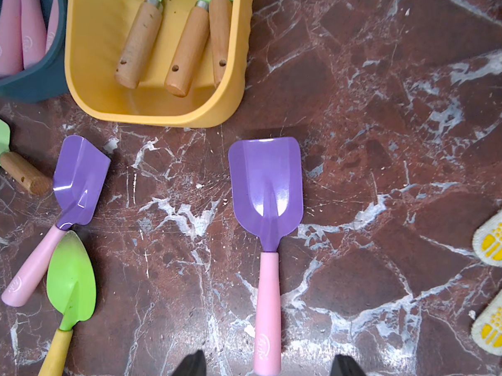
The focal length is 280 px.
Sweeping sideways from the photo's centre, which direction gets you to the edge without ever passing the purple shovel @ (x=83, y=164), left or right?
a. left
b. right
b

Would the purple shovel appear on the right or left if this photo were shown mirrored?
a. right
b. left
a

